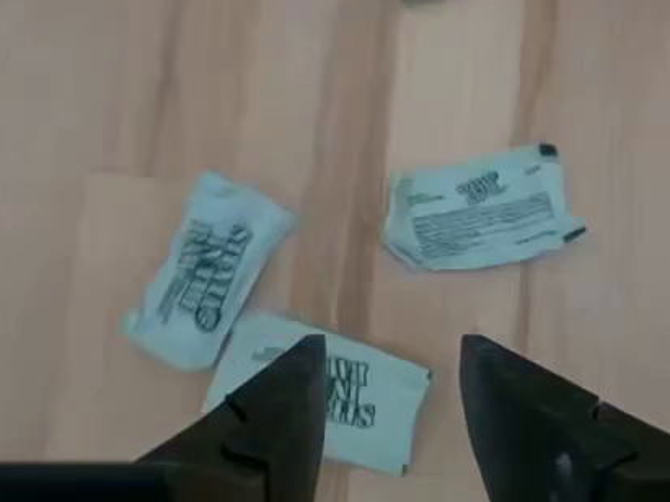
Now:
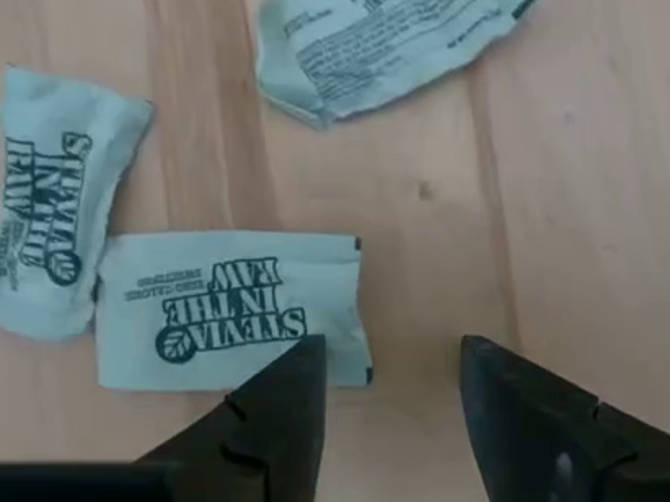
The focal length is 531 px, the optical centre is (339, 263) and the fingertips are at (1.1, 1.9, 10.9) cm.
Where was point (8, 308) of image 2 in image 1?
[157, 338]
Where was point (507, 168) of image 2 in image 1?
[534, 334]
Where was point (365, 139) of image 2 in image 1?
[444, 289]
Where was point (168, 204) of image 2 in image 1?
[292, 296]
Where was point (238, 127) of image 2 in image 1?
[357, 256]
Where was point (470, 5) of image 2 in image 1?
[537, 222]
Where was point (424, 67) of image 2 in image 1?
[497, 253]
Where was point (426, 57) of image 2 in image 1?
[499, 247]
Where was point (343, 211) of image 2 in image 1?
[417, 336]
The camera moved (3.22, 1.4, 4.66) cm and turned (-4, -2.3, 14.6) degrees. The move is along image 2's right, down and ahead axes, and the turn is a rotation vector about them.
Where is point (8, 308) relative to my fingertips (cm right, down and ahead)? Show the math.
Same point in image 1: (157, 338)
Lens distortion: small
Without the rotation = (157, 338) rotated by (4, 2.3, -14.6) degrees = (201, 340)
Disparity in x = 201 - 8 = 193 px
Pixels from centre = 201 - 339 = -138 px
Depth = (focal length · move right - pixels from centre · move ahead) / disparity = (531 · 3.22 - (-138) · 4.66) / 193 = (1709.82 - (-643.08)) / 193 = 2352.9 / 193 = 12.2 cm
Right of the camera = (x - centre x) · depth / focal length = (8 - 339) · 12.2 / 531 = -7.6 cm
Down from the camera = (y - centre y) · depth / focal length = (308 - 263) · 12.2 / 531 = 1.0 cm
From the fingertips = (right, down, depth) - fingertips = (-7.6, 1.0, 12.2) - (1.1, 1.9, 10.9) = (-8.7, -0.9, 1.3) cm
Is that point where the fingertips would close? no
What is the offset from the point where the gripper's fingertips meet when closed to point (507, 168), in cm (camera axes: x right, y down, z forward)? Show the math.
Same point in image 1: (534, 334)
Lens distortion: small
Without the rotation = (534, 334) rotated by (4, 2.3, -14.6) degrees = (565, 243)
Disparity in y = 243 - 168 = 75 px
Pixels from centre = 243 - 263 = -20 px
Depth = (focal length · move down - pixels from centre · move ahead) / disparity = (531 · 1.4 - (-20) · 4.66) / 75 = (743.4 - (-93.2)) / 75 = 836.6 / 75 = 11.2 cm
Right of the camera = (x - centre x) · depth / focal length = (507 - 339) · 11.2 / 531 = 3.5 cm
Down from the camera = (y - centre y) · depth / focal length = (168 - 263) · 11.2 / 531 = -2.0 cm
From the fingertips = (right, down, depth) - fingertips = (3.5, -2.0, 11.2) - (1.1, 1.9, 10.9) = (2.4, -3.9, 0.3) cm
Is that point where the fingertips would close? no
